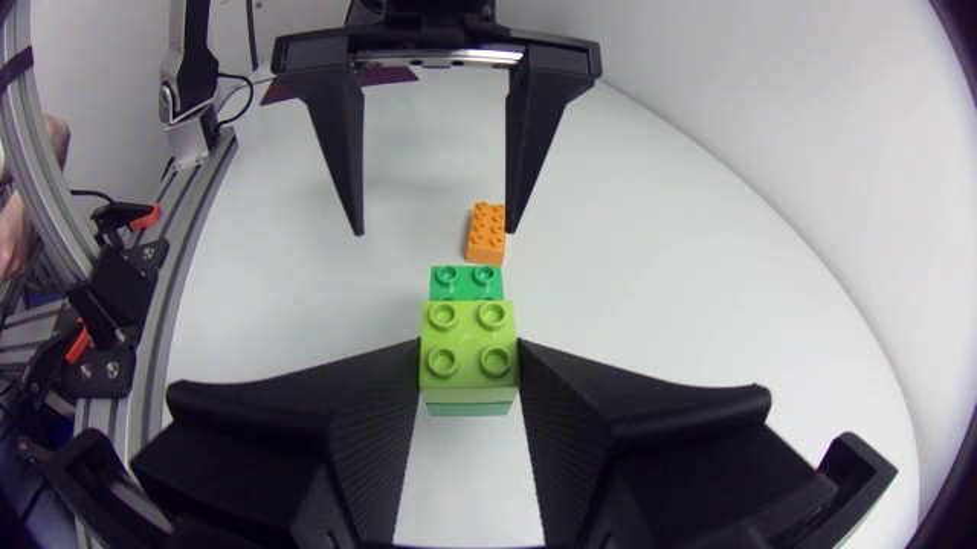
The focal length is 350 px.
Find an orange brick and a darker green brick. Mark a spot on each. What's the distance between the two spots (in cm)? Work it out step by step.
Orange brick: at (486, 234), depth ≈ 30.1 cm
Darker green brick: at (461, 282), depth ≈ 14.7 cm
Difference across the image ≈ 3.4 cm
Depth difference = 30.1 − 14.7 = 15.4 cm
Total distance = √(difference across the image² + depth difference²) = √(3.4² + 15.4²) = 15.8 cm
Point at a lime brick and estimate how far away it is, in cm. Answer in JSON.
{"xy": [470, 346], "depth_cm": 11.5}
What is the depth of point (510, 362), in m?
0.110
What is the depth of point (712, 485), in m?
0.029
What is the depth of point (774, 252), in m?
0.366
